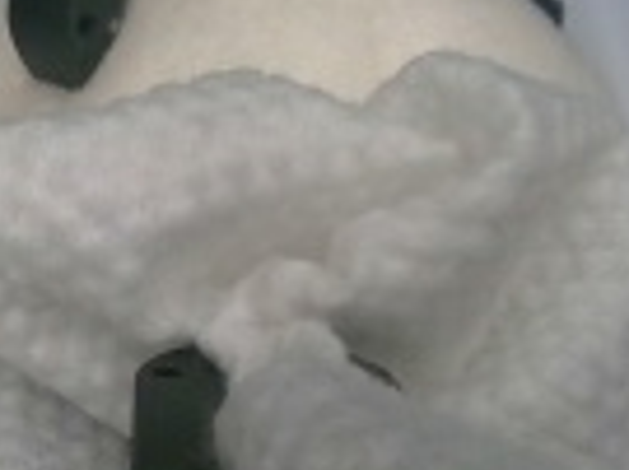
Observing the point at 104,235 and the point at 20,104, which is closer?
the point at 104,235

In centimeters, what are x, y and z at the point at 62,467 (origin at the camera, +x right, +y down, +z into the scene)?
(-3.0, 2.7, 11.5)

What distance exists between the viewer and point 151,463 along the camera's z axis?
86 mm

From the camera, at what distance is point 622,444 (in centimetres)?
10.7

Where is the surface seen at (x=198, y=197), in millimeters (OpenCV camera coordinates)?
(-12, -4, 103)

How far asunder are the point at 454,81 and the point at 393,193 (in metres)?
0.014

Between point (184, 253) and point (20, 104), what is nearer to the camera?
point (184, 253)

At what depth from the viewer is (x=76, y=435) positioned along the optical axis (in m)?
0.118

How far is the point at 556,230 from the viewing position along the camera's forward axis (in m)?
0.117

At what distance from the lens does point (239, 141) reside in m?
0.105

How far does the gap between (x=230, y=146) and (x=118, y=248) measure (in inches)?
0.61

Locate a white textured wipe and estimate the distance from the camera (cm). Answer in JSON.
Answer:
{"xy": [286, 239], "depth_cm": 10.9}

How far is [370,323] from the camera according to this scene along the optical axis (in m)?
0.110

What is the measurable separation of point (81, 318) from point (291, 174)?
0.027 metres

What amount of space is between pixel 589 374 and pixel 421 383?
1.8 centimetres

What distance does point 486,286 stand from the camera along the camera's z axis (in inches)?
4.52

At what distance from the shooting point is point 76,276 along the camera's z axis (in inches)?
4.06
